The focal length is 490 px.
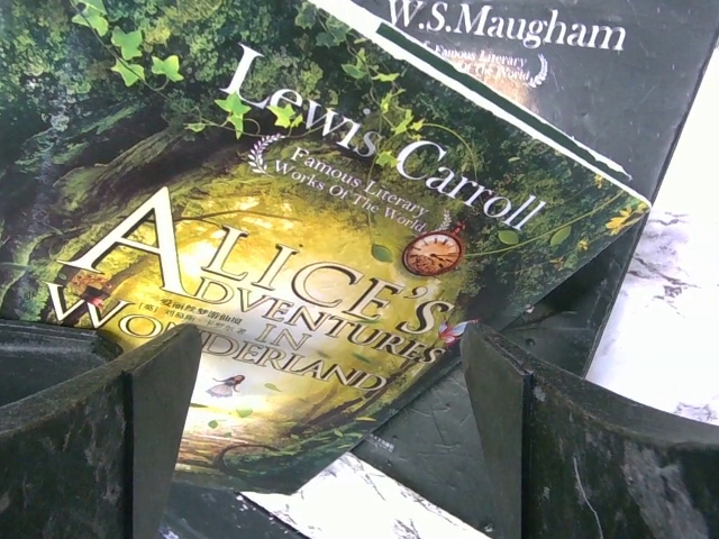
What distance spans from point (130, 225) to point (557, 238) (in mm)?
116

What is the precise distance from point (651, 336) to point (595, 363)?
0.022 metres

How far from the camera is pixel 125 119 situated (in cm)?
9.9

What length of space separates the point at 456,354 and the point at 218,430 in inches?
3.82

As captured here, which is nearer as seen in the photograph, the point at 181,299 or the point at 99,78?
the point at 99,78

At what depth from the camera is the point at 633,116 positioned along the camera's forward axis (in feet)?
0.547

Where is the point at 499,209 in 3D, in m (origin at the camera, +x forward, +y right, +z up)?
(0.130, 0.037, 0.016)

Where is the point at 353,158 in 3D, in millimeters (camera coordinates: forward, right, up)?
(114, -2, 26)

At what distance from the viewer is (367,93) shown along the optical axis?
103 mm

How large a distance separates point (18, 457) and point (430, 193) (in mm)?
98

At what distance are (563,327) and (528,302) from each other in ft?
0.107

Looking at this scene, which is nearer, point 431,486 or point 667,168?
point 667,168

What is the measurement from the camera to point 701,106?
0.562ft

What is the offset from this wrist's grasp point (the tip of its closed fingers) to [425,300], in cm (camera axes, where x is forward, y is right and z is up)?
(0.0, 3.0, 1.0)

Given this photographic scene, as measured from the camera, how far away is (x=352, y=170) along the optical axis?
0.379ft

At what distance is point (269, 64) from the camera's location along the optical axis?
0.096 meters

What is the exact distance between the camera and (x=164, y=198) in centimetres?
11.3

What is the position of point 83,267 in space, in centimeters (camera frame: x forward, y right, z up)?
(12.4, -7.2, 0.0)

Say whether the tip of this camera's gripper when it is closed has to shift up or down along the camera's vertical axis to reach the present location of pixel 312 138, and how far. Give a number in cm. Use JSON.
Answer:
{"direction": "up", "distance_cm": 4.8}

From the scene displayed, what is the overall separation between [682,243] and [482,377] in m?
0.105

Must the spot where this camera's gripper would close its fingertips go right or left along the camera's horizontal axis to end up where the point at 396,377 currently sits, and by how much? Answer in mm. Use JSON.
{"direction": "right", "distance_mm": 23}

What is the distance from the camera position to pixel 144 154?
105 millimetres

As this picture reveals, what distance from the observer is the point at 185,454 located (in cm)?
20.0

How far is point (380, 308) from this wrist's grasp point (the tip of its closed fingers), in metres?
0.018

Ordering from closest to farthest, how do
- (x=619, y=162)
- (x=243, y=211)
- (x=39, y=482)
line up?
(x=39, y=482)
(x=243, y=211)
(x=619, y=162)

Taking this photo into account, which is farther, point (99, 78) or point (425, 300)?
point (425, 300)

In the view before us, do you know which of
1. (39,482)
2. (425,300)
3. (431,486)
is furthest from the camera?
(431,486)
